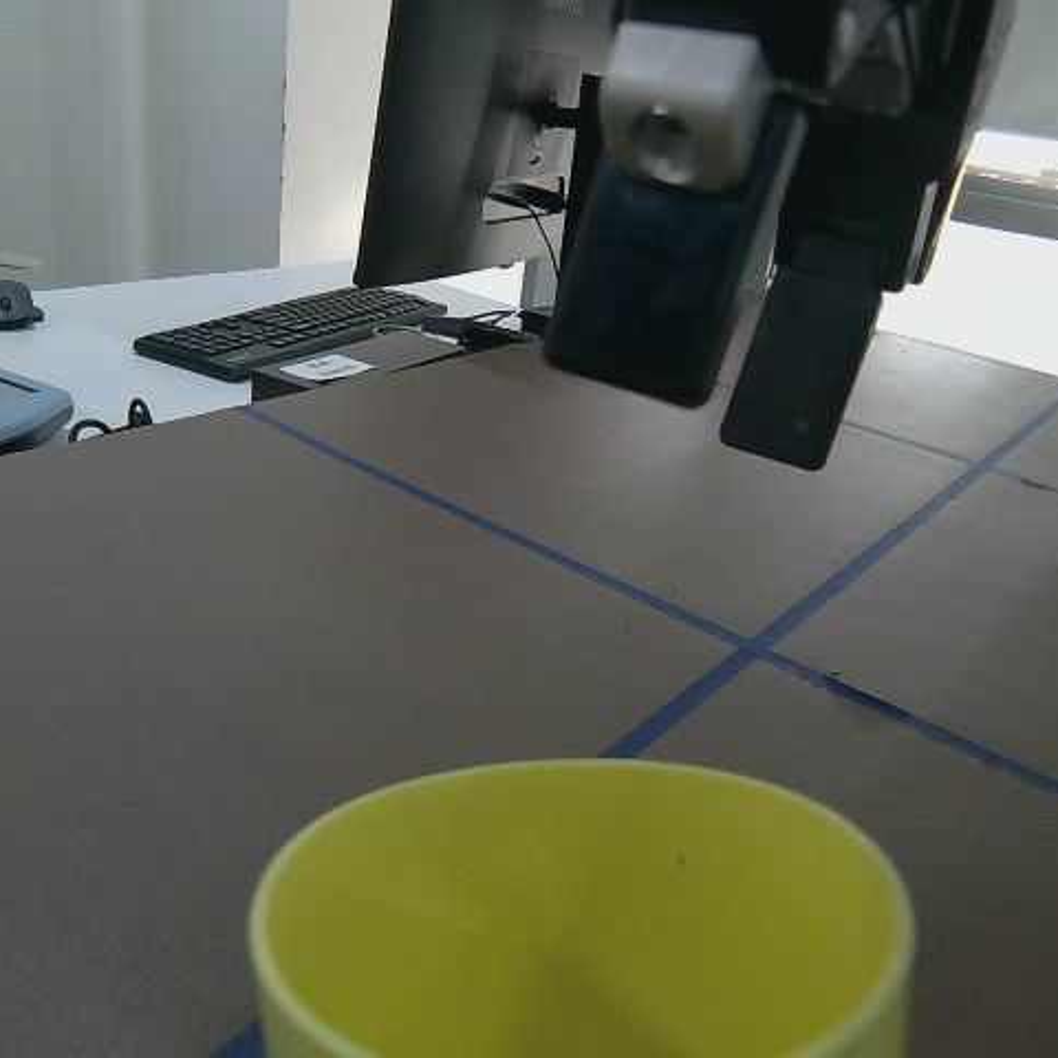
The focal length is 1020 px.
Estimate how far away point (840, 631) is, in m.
0.527
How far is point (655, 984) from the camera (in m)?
0.148
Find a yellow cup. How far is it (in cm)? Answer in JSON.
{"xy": [596, 909], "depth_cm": 15.1}
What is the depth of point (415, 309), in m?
1.341
